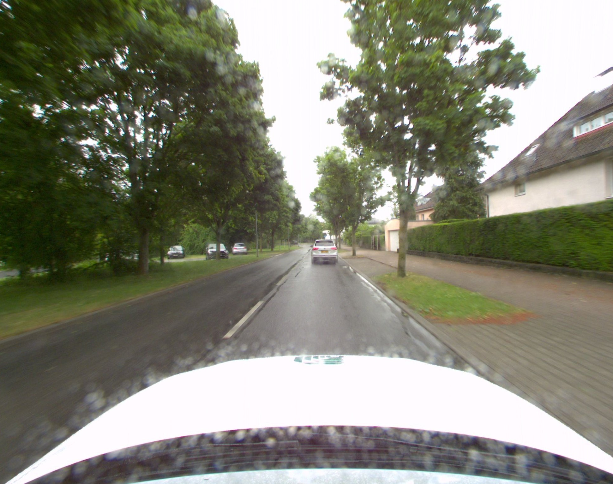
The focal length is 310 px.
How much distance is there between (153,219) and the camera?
13.5 metres

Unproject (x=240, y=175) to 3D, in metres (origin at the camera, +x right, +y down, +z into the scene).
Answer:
(-2.64, -2.68, 12.47)

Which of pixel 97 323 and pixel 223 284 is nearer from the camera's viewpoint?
pixel 97 323

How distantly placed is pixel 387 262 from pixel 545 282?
1022cm

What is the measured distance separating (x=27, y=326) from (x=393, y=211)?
5873 centimetres

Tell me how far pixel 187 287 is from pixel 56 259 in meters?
7.08

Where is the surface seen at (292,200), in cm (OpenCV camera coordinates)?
(-211, -678, 5012)

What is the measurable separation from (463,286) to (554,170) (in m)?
13.5

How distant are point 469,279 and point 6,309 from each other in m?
12.3

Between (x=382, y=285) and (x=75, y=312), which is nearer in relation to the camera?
(x=75, y=312)

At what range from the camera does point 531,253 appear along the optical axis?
10552 mm

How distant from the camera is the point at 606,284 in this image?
7093 mm

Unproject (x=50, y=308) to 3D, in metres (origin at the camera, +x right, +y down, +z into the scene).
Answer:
(-5.78, 1.48, 7.12)

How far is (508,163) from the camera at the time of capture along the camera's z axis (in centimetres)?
2213

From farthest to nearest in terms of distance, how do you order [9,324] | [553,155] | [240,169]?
[553,155], [240,169], [9,324]

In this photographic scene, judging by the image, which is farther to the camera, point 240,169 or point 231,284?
point 240,169

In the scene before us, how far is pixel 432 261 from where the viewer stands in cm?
1658

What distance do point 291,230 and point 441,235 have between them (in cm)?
5223

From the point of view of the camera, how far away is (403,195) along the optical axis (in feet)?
34.2

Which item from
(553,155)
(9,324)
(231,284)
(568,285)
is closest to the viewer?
(9,324)

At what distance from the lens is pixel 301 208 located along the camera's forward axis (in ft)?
175

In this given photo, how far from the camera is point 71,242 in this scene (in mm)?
13138

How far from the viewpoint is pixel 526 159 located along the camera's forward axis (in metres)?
20.1
